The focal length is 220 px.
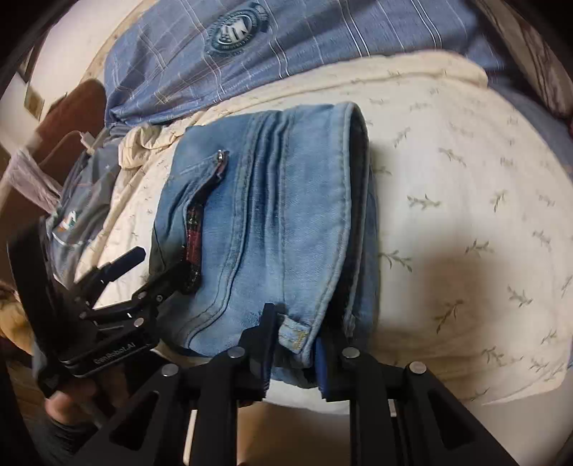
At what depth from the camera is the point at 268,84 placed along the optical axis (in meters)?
0.337

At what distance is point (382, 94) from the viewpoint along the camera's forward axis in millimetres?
201

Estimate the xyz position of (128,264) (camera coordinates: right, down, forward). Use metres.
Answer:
(-0.162, 0.013, 0.177)

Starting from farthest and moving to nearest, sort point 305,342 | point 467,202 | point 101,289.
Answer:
point 101,289
point 467,202
point 305,342

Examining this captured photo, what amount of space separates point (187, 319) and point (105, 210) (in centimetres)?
45.8

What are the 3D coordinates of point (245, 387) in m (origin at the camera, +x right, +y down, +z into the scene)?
(-0.015, 0.046, 0.063)

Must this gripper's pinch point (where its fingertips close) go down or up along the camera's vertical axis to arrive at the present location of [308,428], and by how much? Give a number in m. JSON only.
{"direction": "down", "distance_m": 0.082}

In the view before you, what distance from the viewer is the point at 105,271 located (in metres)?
0.150

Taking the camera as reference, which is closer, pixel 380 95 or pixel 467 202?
pixel 467 202

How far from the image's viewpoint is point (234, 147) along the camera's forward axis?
13.4cm

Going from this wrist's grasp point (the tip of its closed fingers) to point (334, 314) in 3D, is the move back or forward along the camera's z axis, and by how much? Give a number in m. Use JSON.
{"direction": "back", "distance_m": 0.026}

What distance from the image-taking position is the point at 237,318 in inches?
4.81

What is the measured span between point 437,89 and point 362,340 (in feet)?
0.949

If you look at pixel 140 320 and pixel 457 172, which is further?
pixel 457 172

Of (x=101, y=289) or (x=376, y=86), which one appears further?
(x=376, y=86)

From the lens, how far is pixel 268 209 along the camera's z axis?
12.3cm

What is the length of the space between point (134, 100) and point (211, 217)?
0.614 meters

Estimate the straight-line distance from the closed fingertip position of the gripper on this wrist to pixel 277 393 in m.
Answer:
0.065

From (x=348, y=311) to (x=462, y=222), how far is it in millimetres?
105

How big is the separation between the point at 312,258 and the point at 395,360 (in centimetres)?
8.0

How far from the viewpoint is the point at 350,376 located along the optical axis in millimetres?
68

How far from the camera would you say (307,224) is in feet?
0.354

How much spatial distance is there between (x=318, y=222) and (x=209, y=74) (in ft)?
1.651

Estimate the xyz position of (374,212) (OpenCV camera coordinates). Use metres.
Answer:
(0.059, -0.027, 0.143)

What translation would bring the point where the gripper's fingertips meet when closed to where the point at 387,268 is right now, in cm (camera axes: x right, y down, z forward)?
(6.3, -2.5, 0.4)

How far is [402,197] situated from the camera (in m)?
0.145

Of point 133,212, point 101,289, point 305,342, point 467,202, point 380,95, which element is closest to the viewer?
point 305,342
